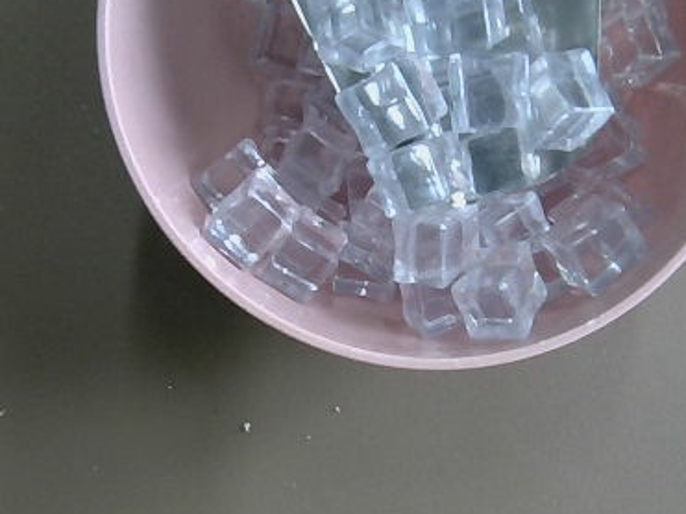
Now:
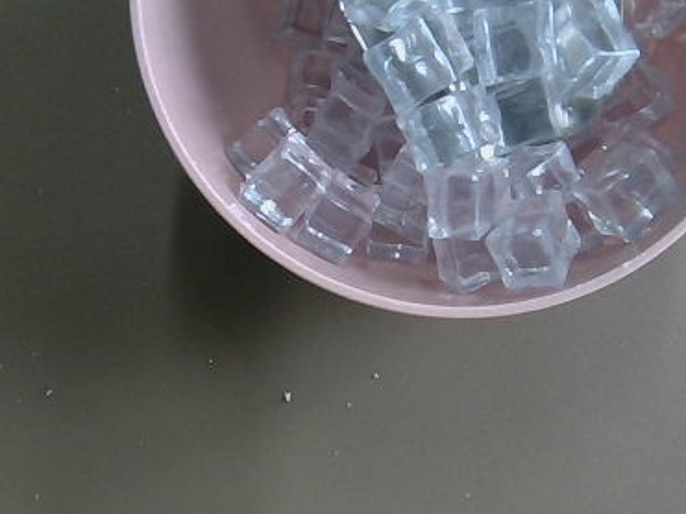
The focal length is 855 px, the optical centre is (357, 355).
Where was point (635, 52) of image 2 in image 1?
[609, 109]
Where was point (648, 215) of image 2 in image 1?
[615, 269]
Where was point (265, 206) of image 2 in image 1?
[230, 240]
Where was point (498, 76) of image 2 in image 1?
[471, 127]
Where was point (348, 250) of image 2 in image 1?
[313, 287]
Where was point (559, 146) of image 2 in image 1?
[529, 196]
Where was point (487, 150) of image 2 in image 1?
[457, 197]
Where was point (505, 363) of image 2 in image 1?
[468, 402]
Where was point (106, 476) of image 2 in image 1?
[57, 501]
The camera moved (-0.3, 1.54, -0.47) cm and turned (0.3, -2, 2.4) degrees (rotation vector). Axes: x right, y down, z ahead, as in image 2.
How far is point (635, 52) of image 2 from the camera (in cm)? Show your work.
Same point in image 1: (609, 109)
Lens distortion: small
With the camera's turn undone = (609, 109) rotated by (-0.3, 2, -2.4) degrees = (631, 100)
Parallax in y = 100 - 52 = 48 px
Pixels from centre = 100 - 355 = -255 px
Depth = (focal length * move down - pixels from centre * move ahead) / parallax = (855 * 1.54 - (-255) * (-0.47)) / 48 = (1316.7 - 119.85) / 48 = 1196.85 / 48 = 24.9 cm
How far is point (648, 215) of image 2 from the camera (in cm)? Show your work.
Same point in image 1: (615, 269)
Lens distortion: small
With the camera's turn undone = (615, 269) rotated by (-0.3, 2, -2.4) degrees = (644, 261)
Parallax in y = 261 - 215 = 46 px
Pixels from centre = 261 - 355 = -94 px
Depth = (focal length * move down - pixels from centre * move ahead) / parallax = (855 * 1.54 - (-94) * (-0.47)) / 46 = (1316.7 - 44.18) / 46 = 1272.52 / 46 = 27.7 cm
